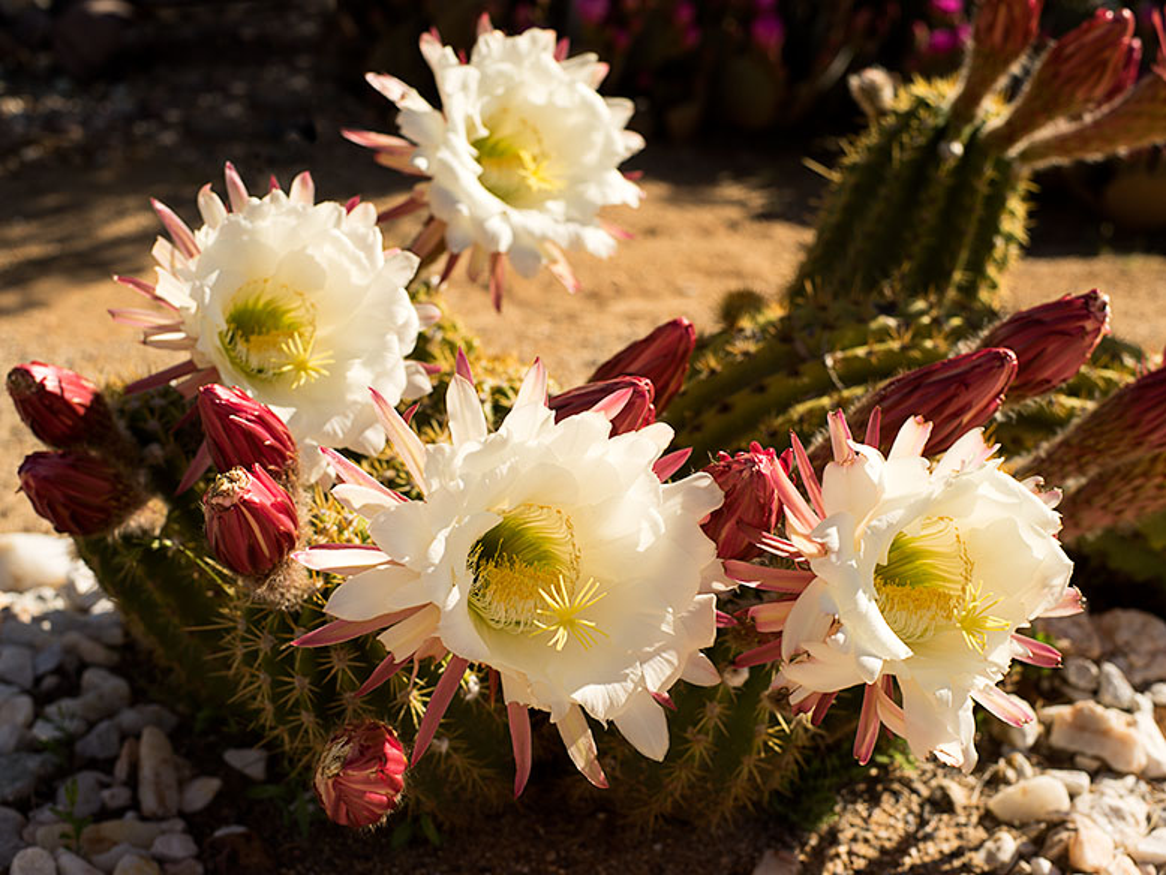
[request] Tell me how far into the scene the unopened bud at 941,396 sits, measured from the camera. Report lengths in cm.
[reply] 68.9cm
[request] If I'm looking through this camera, how far away is the pink-tipped petal at 438,704? Report lengths in cm.
[reply] 62.3cm
[request] Of the two, the flower center at 532,577 and the white rock at 156,775, which one is farther back?
[reply] The white rock
[request] How far away does the spot at pixel 874,334 sit from the point where this was shot? Report lengths in cm.
[reply] 92.8cm
[request] Of the two, the spot at pixel 955,505 and the spot at pixel 330,370, which one is farther back?
[reply] The spot at pixel 330,370
[request] Estimate depth: the spot at pixel 309,420. Report lengths in cm.
[reply] 70.0cm
